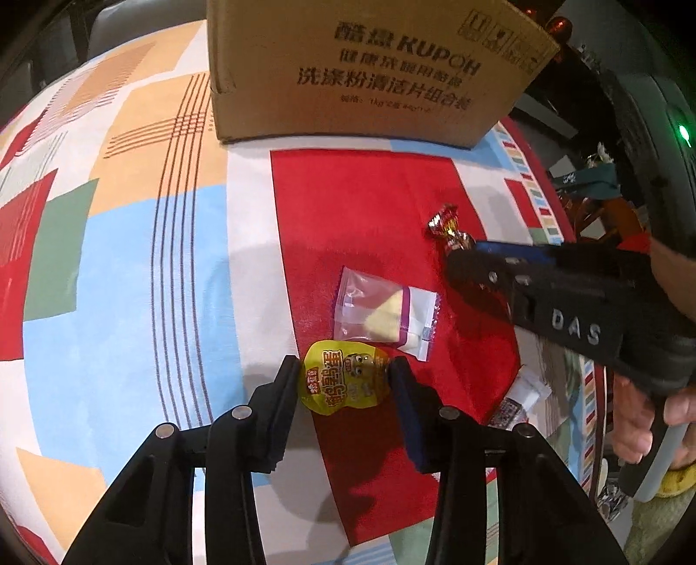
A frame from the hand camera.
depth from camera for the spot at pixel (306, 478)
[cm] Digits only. 11.9
